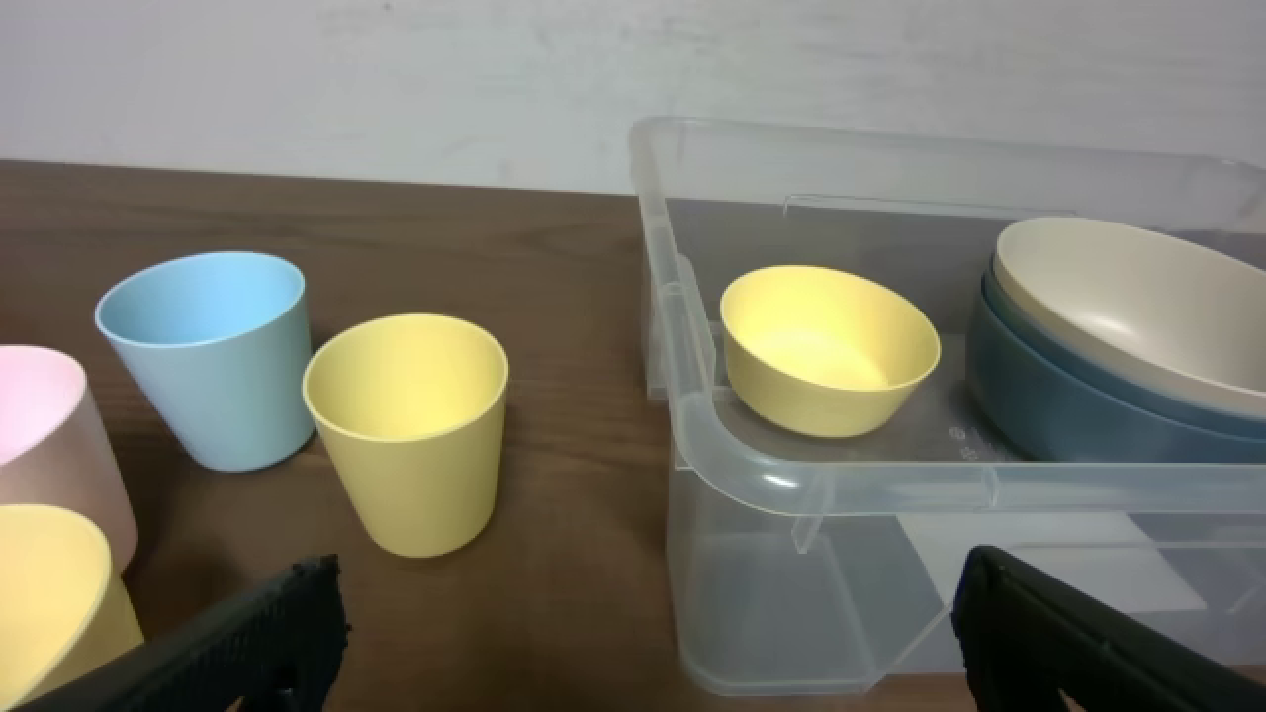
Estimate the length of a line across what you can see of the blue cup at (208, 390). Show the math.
Real size ≈ 10.2 cm
Endpoints: (194, 255), (217, 469)
Apparent size = sqrt((217 - 194)^2 + (469 - 255)^2) = 215 px
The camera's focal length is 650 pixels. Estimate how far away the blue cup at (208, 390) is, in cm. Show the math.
Depth = focal length * real size / apparent size = 650 * 10.2 / 215 = 30.8 cm
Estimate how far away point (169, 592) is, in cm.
25.8
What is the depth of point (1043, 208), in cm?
39.4
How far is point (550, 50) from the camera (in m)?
0.539
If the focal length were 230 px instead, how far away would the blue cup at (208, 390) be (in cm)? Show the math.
Depth = focal length * real size / apparent size = 230 * 10.2 / 215 = 10.9 cm
